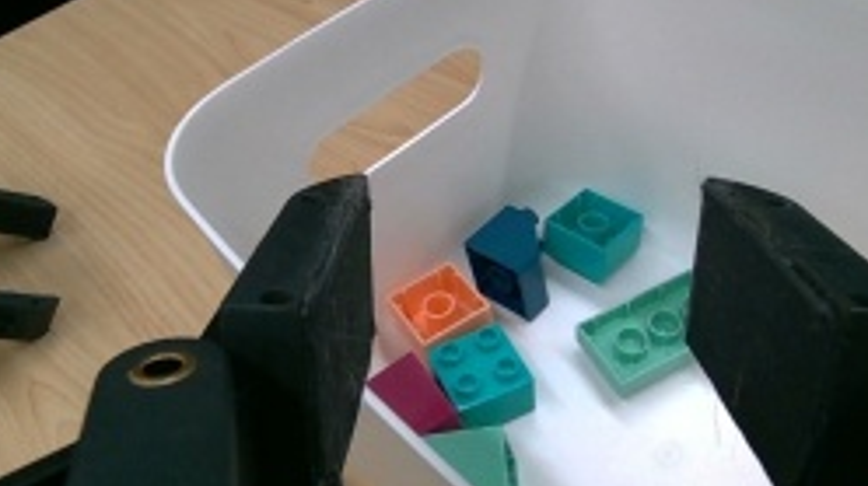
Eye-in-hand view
Q: Were the wrist camera rolled upside down about its lens axis, would the teal square brick at pixel <481, 368> show up to the right or left of the teal block at pixel <635, 344>?
A: Right
Q: If a robot correctly reported which side of the teal square brick at pixel <481, 368> the teal block at pixel <635, 344> is on, what did it report, right or left?
A: Right
